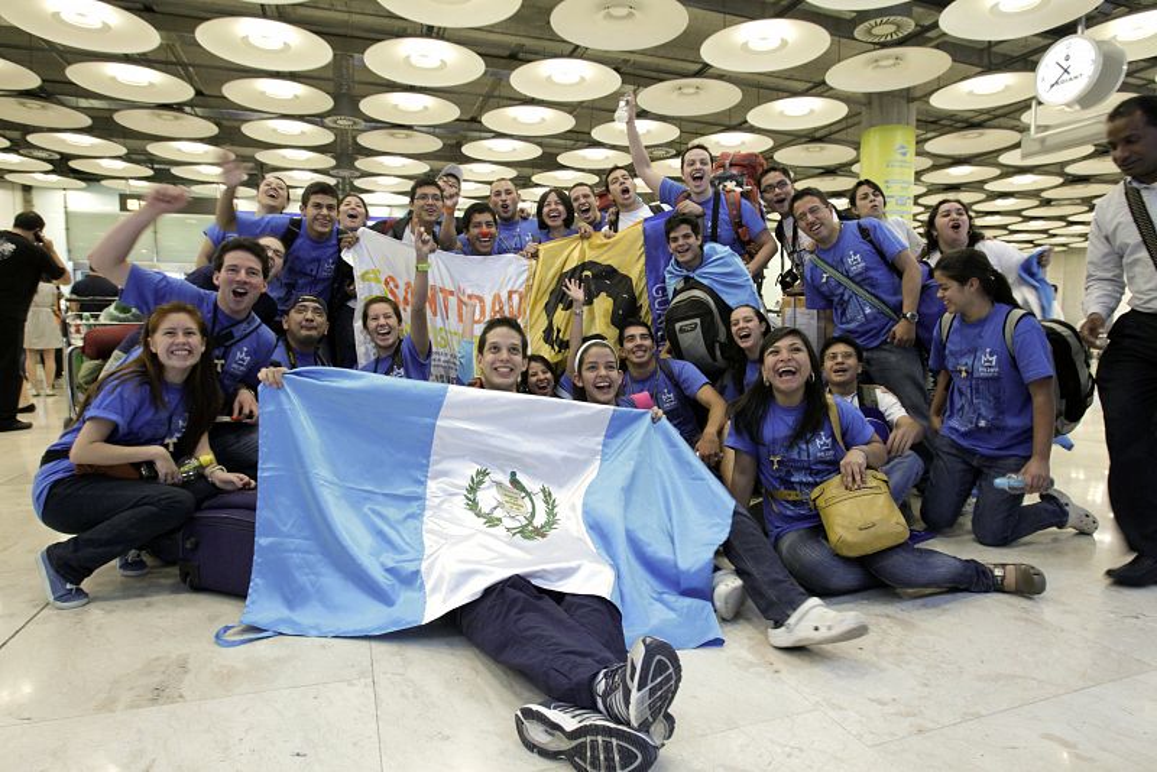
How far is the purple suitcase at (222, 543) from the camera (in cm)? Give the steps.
Edge pixels: (220, 493), (220, 594)
Physical size ≈ 37.3 cm
Size in the image = 594 − 493 = 101 px
Focal length ≈ 710 px
Depth = focal length × physical size ÷ size in the image = 710 × 37.3 ÷ 101 = 262.2 cm
